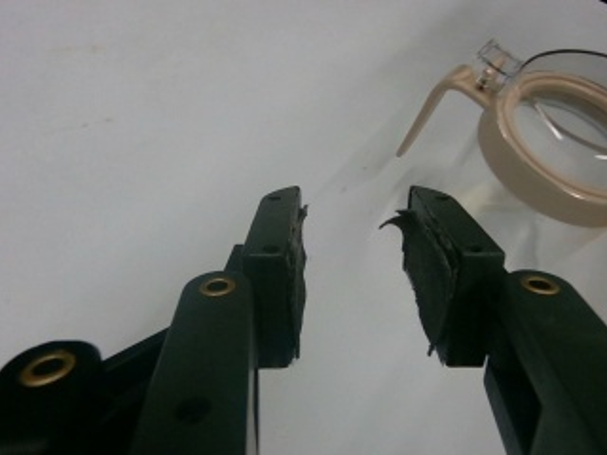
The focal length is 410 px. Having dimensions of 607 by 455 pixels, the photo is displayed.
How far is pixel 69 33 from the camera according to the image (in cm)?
29.9

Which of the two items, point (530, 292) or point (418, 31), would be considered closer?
point (530, 292)

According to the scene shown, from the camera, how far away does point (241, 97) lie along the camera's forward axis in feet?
0.943

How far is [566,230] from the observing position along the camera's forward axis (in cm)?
26.5

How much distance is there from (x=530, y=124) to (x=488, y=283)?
0.137 metres

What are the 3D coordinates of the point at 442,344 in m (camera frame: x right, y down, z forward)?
(0.029, 0.024, 0.083)

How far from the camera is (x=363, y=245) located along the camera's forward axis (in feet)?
0.785

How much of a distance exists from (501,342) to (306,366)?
14.0cm

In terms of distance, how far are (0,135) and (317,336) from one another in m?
0.215

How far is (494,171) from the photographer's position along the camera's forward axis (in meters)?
0.176

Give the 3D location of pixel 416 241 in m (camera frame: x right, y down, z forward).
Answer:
(0.028, 0.004, 0.100)

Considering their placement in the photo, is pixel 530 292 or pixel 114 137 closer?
pixel 530 292

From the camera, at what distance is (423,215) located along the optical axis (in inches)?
3.86

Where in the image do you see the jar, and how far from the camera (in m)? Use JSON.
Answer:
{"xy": [590, 143], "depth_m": 0.191}

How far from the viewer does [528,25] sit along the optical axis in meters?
0.383

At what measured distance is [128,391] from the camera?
6.6 centimetres

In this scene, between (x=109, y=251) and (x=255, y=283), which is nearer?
(x=255, y=283)

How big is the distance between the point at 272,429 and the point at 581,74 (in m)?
0.226
